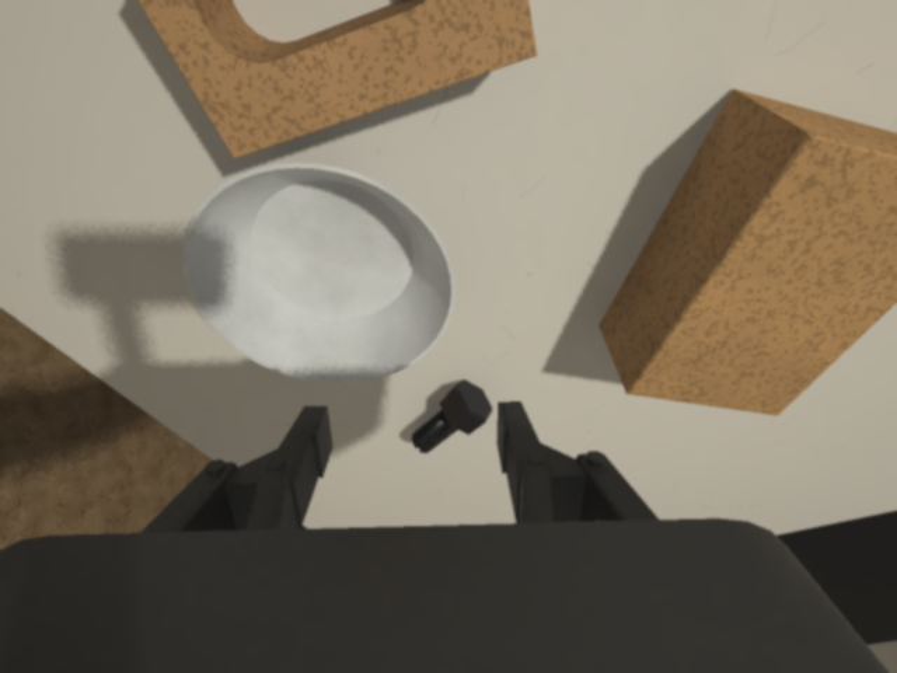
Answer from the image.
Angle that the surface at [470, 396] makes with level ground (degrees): 89
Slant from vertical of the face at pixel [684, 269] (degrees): 0
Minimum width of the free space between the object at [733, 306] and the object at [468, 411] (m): 0.075
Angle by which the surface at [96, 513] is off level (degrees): 90
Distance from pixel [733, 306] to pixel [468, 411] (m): 0.136
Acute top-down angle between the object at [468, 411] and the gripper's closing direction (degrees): 50
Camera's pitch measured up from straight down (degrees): 41
